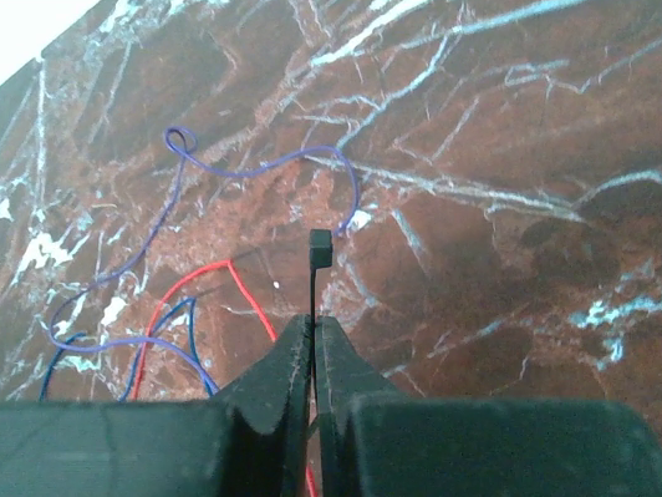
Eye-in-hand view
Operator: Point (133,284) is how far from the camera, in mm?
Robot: around 297 mm
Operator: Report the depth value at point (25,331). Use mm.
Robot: around 341 mm
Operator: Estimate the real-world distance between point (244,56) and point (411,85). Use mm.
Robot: around 137 mm
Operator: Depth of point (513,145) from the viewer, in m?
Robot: around 0.203 m
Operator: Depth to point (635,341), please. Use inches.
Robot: around 6.1 in
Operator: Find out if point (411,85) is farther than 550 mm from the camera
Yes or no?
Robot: no
